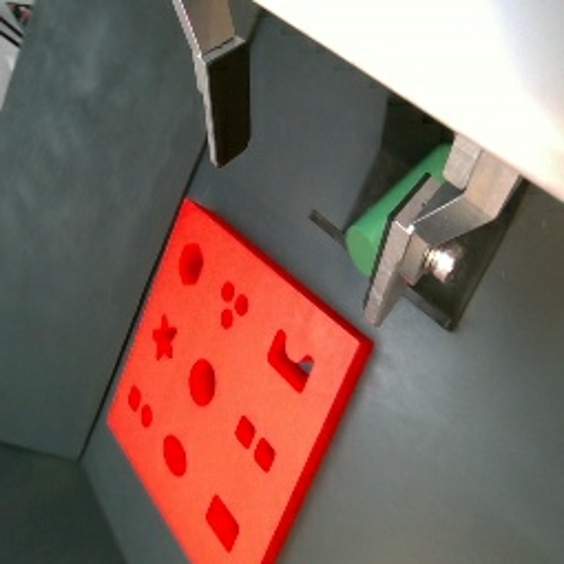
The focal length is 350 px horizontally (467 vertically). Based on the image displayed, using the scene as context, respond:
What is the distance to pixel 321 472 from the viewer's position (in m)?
0.33

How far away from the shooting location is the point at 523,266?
273 millimetres

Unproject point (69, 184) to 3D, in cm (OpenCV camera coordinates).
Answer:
(-25.9, -8.9, 41.4)

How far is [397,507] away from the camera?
30.0 centimetres

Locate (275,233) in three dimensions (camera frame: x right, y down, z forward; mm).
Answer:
(-7, -40, 383)

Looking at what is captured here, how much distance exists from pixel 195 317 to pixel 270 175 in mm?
145

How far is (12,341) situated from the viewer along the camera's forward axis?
0.44 m

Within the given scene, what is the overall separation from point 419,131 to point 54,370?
499mm

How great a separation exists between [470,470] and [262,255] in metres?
0.23

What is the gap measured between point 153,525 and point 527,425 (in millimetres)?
413

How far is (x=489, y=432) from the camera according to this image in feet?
0.90

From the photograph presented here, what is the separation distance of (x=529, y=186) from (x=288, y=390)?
231 mm

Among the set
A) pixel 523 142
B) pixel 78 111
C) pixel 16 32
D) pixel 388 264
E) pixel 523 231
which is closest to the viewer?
pixel 523 142

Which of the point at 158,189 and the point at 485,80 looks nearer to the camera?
the point at 485,80

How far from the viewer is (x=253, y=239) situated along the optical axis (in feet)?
1.30

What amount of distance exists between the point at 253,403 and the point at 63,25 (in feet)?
1.21

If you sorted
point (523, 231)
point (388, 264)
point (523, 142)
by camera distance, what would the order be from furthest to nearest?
point (523, 231) → point (388, 264) → point (523, 142)

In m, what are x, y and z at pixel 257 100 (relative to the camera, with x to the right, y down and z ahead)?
(-0.029, -0.162, 0.412)

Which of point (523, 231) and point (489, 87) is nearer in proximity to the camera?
point (489, 87)

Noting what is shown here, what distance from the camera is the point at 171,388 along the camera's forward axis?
1.213ft

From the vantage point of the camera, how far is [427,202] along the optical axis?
106mm

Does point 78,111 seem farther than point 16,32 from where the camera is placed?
No

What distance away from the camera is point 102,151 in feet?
1.35
